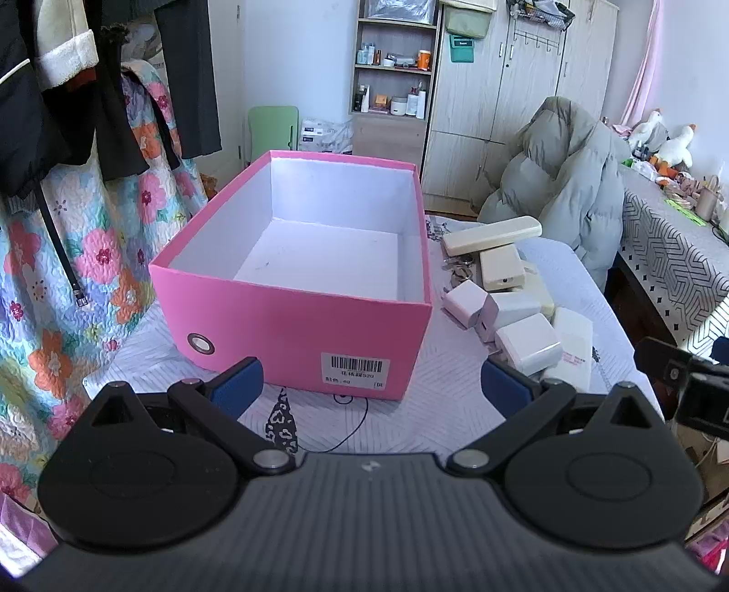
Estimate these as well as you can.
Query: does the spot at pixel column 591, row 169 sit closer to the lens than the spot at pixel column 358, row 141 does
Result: Yes
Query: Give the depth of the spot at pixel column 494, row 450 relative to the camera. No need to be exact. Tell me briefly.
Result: The depth of the spot at pixel column 494, row 450 is 6 cm.
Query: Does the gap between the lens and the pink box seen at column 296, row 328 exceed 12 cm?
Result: Yes
